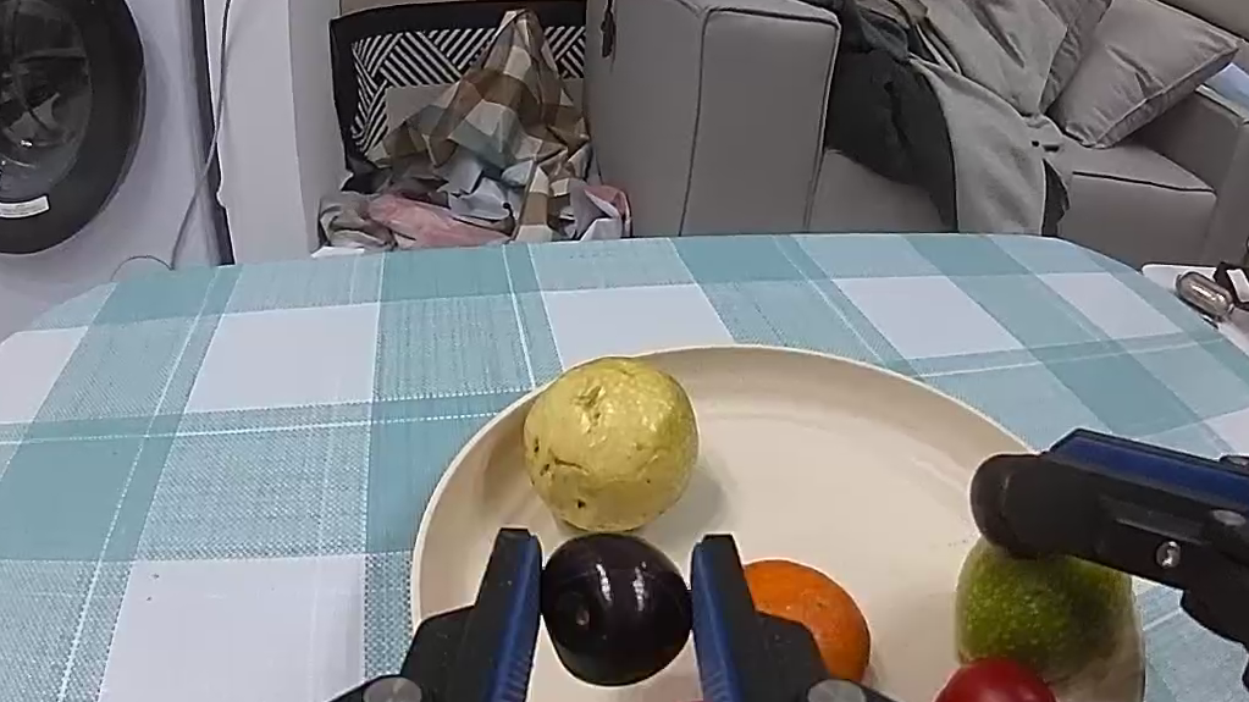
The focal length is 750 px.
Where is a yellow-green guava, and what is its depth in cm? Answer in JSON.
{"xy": [612, 441], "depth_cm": 19.6}
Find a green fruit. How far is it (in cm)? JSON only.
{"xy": [1045, 612], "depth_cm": 15.4}
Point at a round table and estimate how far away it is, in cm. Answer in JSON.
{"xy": [172, 475], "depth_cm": 22.7}
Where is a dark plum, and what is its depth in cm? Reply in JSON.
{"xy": [614, 609], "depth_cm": 11.4}
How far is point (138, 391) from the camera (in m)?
0.263
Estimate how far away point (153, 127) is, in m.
0.860
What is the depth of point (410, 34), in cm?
128.8
